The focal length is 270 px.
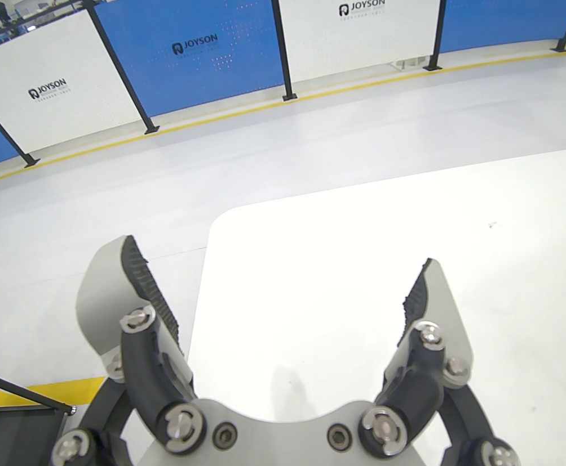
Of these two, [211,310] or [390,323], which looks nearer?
[390,323]

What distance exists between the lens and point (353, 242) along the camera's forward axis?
362 mm

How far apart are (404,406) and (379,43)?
331.0 cm

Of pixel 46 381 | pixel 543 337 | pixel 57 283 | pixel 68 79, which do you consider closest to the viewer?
pixel 543 337

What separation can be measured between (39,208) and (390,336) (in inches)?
110.28

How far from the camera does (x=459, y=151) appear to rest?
1.67 metres

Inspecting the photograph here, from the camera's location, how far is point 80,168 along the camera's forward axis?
8.262ft

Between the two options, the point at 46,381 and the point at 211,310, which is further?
the point at 46,381

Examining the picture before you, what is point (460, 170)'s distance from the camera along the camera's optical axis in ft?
1.41

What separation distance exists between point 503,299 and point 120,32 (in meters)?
3.17

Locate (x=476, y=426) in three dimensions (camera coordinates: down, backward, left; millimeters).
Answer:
(56, -72, -56)

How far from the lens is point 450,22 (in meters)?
2.54

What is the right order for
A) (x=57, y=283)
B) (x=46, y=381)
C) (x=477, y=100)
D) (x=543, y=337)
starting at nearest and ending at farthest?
(x=543, y=337)
(x=46, y=381)
(x=57, y=283)
(x=477, y=100)

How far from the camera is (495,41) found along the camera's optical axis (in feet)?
8.73

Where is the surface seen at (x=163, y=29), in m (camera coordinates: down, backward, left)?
(-1.781, -2.347, 1.041)

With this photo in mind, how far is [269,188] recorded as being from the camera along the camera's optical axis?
1753mm

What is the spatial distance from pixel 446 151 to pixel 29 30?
337.8 cm

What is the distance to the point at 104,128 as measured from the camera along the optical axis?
2710 millimetres

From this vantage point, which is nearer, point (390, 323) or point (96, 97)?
point (390, 323)

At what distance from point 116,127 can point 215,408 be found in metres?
3.41

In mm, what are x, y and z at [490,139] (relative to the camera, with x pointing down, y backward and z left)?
(-599, -1703, -1326)

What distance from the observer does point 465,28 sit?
8.455 ft

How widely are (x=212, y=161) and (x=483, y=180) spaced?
2011 millimetres
